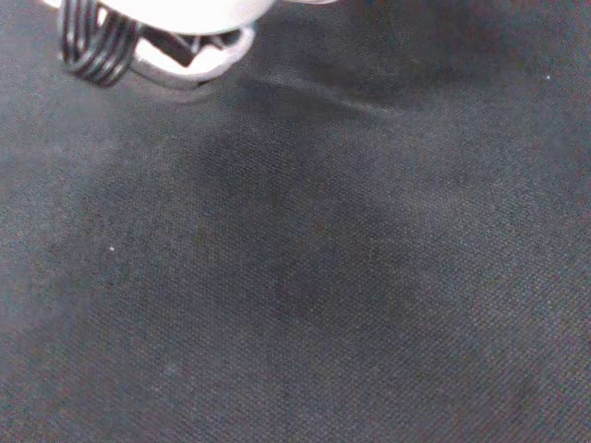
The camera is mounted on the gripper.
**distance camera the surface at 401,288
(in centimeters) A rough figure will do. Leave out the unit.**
12

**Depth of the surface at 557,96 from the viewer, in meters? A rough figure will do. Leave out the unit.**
0.14

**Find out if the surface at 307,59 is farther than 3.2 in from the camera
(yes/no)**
Yes.

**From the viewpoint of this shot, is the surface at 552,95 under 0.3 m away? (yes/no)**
Yes.

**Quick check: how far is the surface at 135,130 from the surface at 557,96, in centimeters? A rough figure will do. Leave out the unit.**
10

